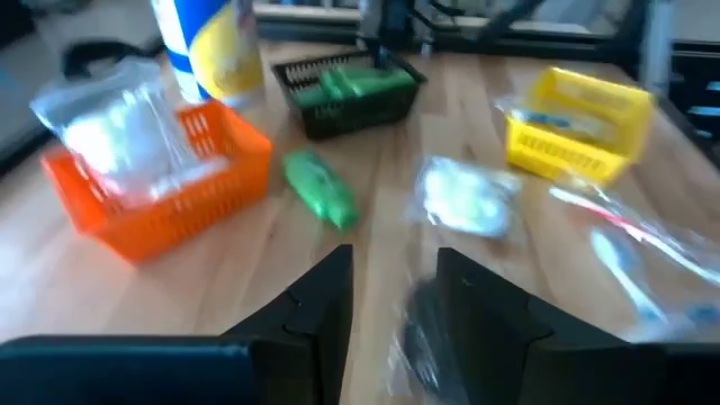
what side of the white crinkly packet is the gripper on, horizontally speaking, in this image? Left.
The green tube to the right of fingertips? No.
